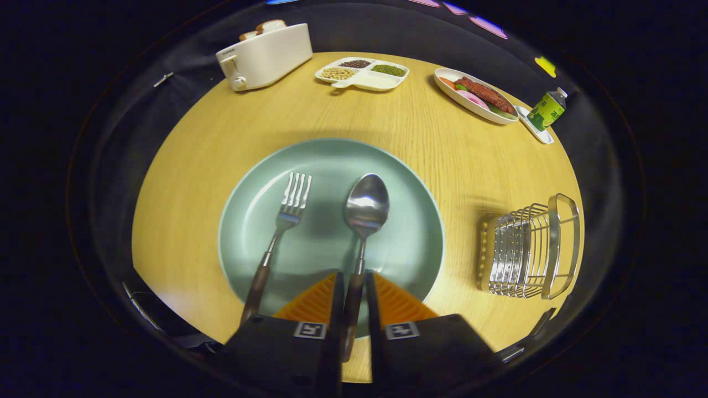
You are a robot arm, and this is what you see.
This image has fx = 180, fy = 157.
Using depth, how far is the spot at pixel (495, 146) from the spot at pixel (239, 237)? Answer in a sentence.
Taking depth into account, the spot at pixel (495, 146) and the spot at pixel (239, 237) are 36.9 cm apart.

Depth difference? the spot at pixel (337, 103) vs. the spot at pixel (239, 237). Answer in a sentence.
Seen from the camera, the spot at pixel (337, 103) lies further off than the spot at pixel (239, 237) by about 8.0 cm.

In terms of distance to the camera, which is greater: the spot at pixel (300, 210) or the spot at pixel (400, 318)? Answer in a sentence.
Of the two, the spot at pixel (300, 210) and the spot at pixel (400, 318), the farther is the spot at pixel (300, 210).

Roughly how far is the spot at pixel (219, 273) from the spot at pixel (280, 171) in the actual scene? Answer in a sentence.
The distance separating the spot at pixel (219, 273) and the spot at pixel (280, 171) is roughly 15.4 cm.

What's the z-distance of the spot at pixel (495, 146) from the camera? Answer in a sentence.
From the viewpoint of this photo, the spot at pixel (495, 146) is 21.1 cm away.

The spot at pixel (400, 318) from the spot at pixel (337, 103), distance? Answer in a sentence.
The distance of the spot at pixel (400, 318) from the spot at pixel (337, 103) is about 29.4 cm.

